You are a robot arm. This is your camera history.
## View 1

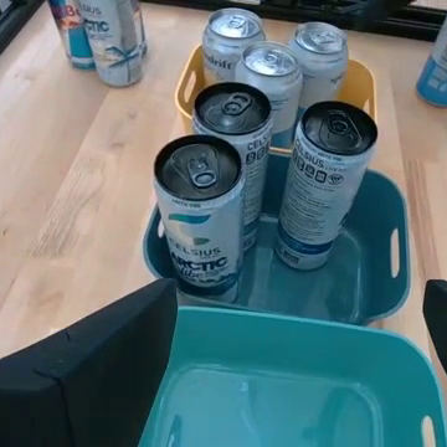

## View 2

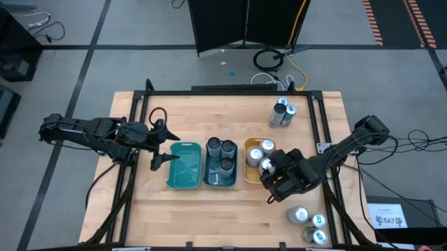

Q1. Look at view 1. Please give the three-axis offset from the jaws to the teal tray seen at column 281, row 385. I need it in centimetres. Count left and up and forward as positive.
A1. (+0.3, -17.6, +16.6)

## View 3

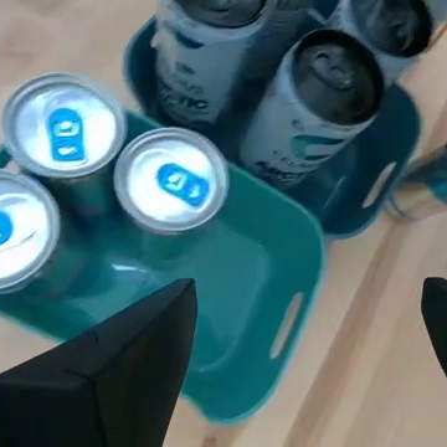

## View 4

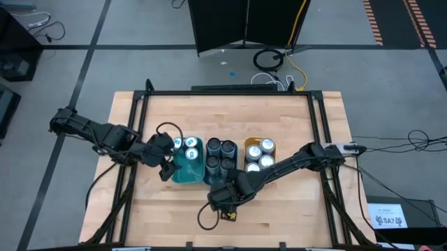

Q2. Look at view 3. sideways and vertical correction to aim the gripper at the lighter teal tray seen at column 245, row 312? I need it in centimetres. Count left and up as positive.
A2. (+3.2, -11.9)

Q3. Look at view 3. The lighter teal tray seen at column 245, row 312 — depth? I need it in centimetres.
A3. 32.3

